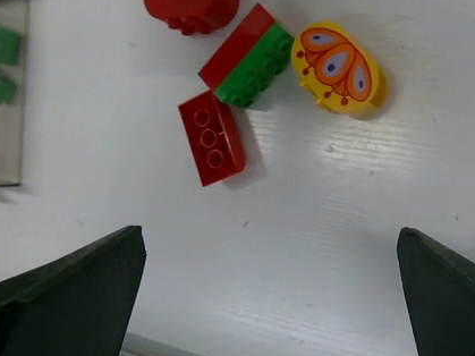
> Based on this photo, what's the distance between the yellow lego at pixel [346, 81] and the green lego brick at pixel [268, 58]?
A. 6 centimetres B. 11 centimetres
A
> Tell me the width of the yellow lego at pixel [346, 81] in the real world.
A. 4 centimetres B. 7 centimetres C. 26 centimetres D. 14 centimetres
A
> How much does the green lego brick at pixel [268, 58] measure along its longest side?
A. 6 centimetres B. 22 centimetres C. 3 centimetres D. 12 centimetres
A
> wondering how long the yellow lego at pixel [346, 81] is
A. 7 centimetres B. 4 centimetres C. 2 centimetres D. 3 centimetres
A
